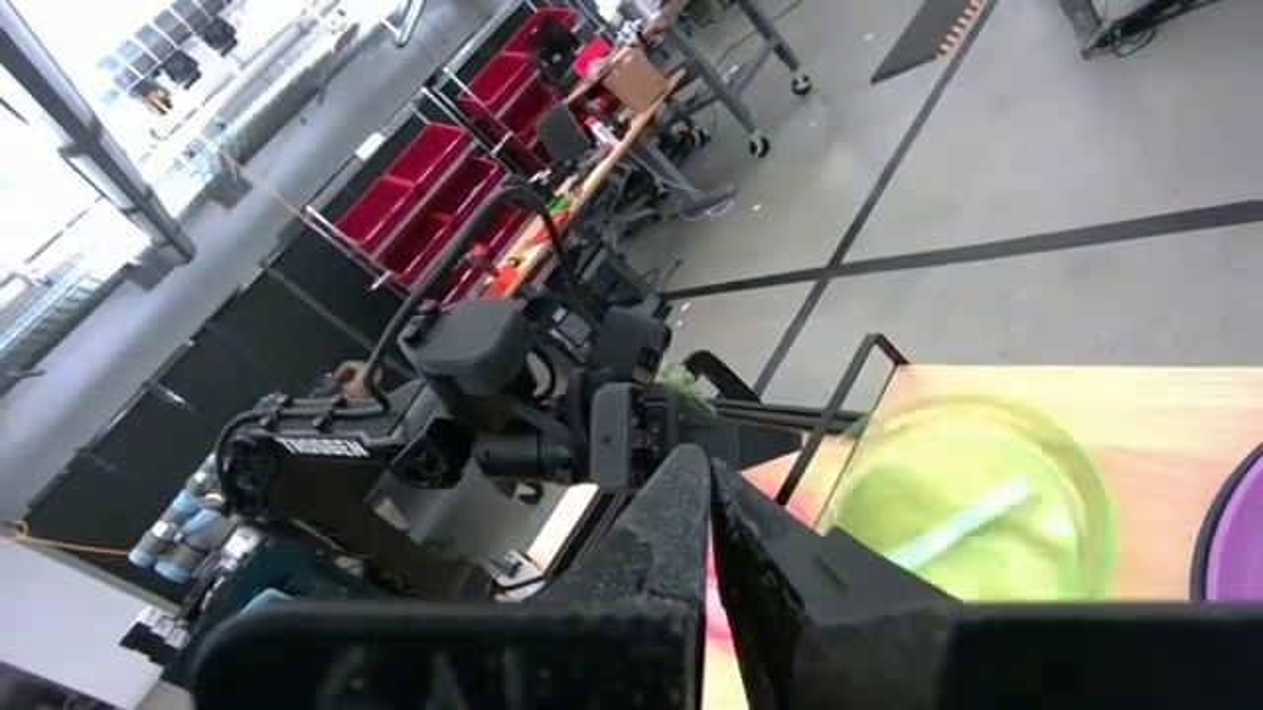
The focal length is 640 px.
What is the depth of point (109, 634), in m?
3.677
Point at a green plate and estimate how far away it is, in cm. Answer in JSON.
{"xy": [958, 450], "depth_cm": 35.6}
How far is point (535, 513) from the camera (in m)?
2.711
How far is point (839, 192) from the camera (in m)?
2.741
